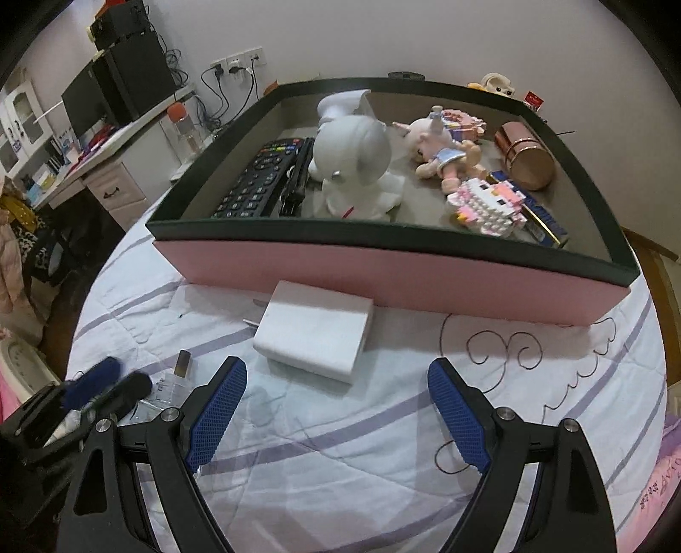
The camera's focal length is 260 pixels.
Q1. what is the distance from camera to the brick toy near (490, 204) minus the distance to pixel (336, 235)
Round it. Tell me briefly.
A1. 3 cm more distance.

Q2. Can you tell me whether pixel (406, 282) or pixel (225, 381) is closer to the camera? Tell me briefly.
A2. I'd say pixel (225, 381).

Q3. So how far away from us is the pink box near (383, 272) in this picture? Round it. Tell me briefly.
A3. The camera is 11 cm from the pink box near (383, 272).

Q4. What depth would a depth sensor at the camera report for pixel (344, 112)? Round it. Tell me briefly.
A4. Depth: 19 cm.

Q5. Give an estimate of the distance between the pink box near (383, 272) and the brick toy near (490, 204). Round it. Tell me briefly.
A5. I'd say 8 cm.

